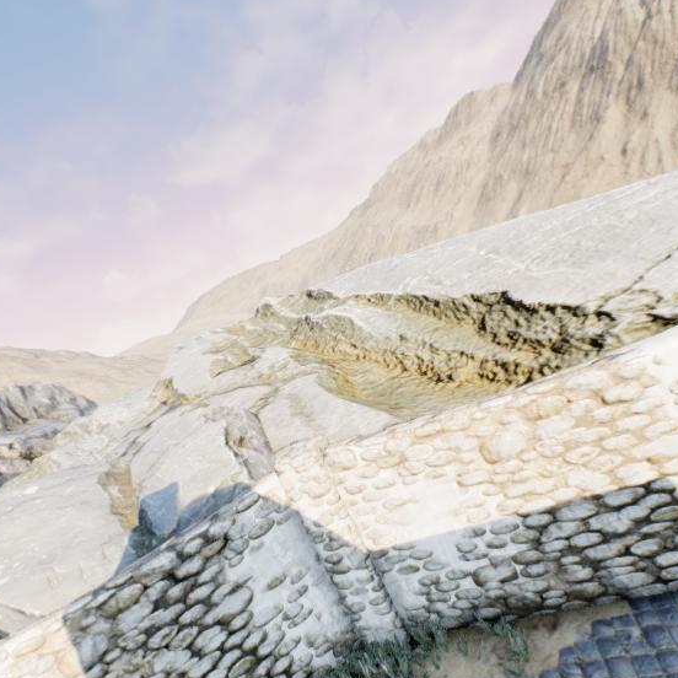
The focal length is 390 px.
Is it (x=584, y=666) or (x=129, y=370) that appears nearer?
(x=584, y=666)

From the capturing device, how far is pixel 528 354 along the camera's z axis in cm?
760

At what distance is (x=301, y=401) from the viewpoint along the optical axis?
9083mm

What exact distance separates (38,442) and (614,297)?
80.7 ft

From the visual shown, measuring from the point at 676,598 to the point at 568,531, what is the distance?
135 centimetres

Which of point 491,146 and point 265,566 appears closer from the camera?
point 265,566

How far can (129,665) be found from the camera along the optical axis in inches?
189

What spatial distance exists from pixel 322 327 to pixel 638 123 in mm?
39448

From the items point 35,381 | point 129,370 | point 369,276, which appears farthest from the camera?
point 129,370

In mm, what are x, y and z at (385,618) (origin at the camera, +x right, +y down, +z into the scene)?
(665, 4036, 5578)

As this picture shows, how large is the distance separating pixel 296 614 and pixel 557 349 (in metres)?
6.12

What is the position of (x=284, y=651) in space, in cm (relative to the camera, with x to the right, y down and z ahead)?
(-77, 442, 545)

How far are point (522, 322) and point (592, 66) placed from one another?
52650mm

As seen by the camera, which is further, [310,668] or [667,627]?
[310,668]

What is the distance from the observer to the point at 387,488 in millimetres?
5327

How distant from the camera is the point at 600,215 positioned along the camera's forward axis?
29.1ft

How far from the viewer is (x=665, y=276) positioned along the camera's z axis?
6589 mm

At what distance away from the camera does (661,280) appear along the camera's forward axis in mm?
6556

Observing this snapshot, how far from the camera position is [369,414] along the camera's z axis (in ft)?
24.8

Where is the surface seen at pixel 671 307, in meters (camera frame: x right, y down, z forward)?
(5.04, -0.47, 5.98)

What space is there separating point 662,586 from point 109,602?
6.79 metres

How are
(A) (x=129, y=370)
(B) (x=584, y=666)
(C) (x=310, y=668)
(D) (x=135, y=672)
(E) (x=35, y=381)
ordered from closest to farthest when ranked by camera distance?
(B) (x=584, y=666) → (D) (x=135, y=672) → (C) (x=310, y=668) → (E) (x=35, y=381) → (A) (x=129, y=370)

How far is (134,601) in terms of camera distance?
4.89 metres
